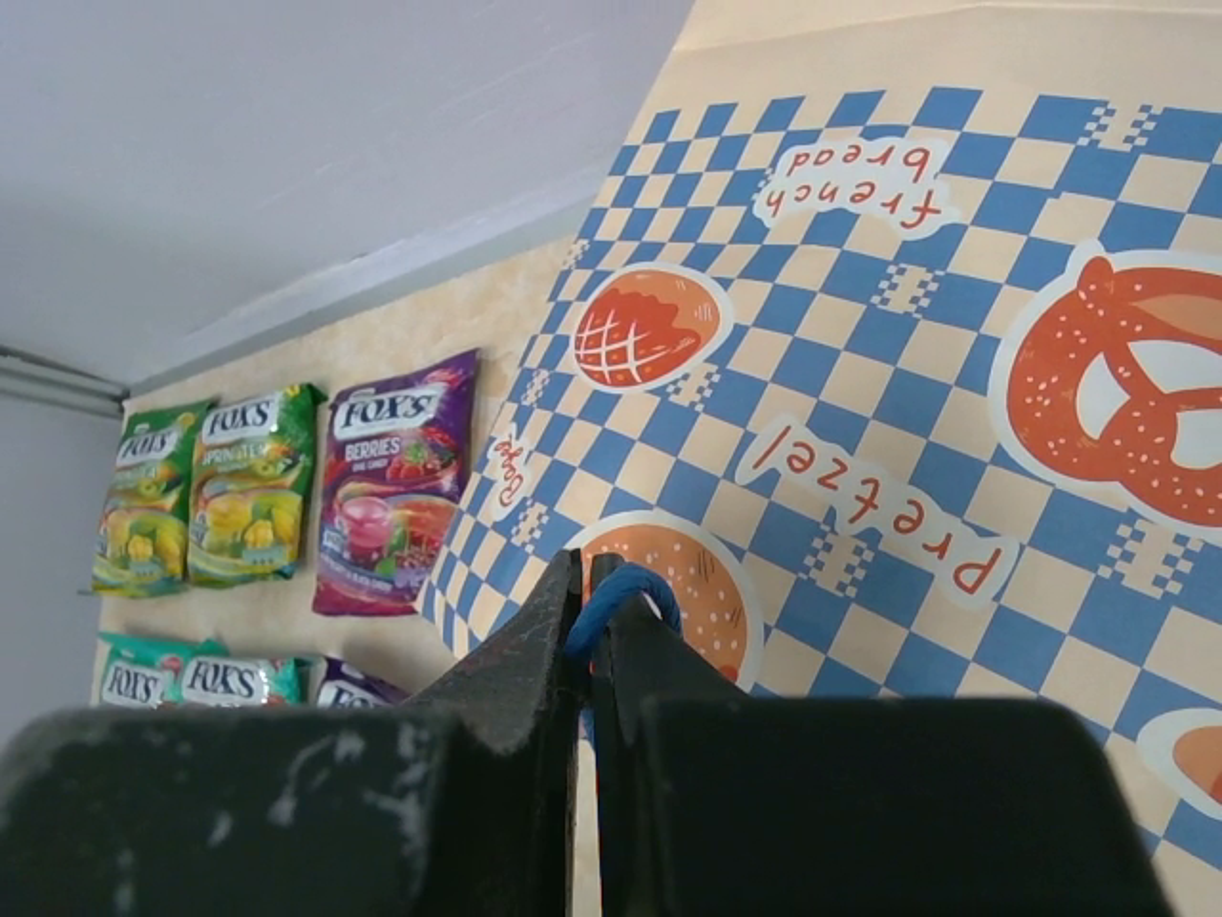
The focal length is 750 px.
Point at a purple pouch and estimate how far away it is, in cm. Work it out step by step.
Pixel: (401, 428)
Edge pixels: (383, 613), (403, 375)
Size in pixels = √((403 - 383)² + (613 - 375)²) = 239 px
True size ≈ 15.7 cm
Depth = focal length × true size / size in pixels = 750 × 15.7 / 239 = 49.3 cm
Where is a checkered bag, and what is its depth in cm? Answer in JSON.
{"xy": [871, 373], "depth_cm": 18.2}
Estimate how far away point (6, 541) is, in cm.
67.6
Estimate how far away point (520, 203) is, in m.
0.494
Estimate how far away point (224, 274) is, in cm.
58.1
